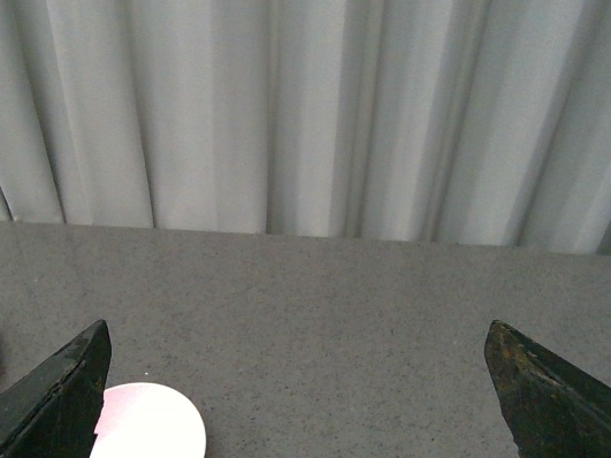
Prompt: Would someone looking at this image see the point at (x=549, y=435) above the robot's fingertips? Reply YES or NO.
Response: NO.

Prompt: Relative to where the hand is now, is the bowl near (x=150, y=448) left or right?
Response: Left.

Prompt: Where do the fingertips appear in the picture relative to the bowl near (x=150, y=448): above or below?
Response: Above.

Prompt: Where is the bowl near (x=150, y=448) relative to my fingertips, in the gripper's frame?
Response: Left by 0.093 m; down by 0.281 m; forward by 0.162 m.

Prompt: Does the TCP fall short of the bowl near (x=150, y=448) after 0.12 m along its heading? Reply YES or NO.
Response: YES.

